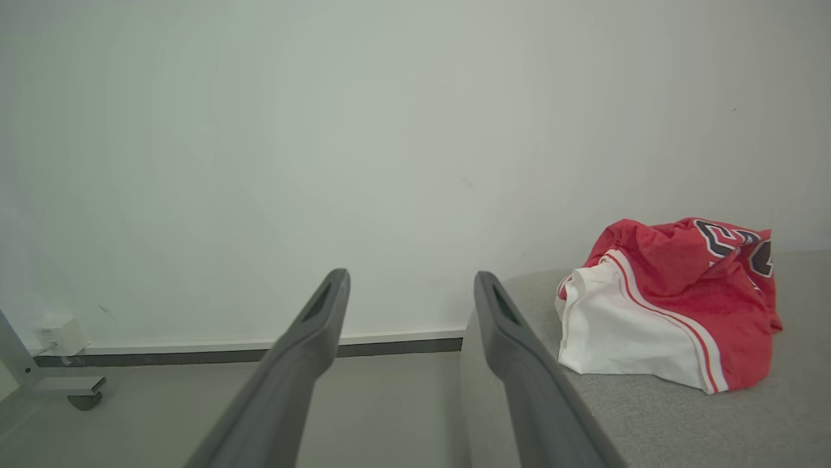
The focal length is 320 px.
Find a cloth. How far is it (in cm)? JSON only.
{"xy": [667, 298], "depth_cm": 28.7}
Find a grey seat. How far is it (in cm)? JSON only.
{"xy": [760, 426], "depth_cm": 21.0}
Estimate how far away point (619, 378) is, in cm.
27.5
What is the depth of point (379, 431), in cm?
63.5
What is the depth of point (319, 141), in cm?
60.3
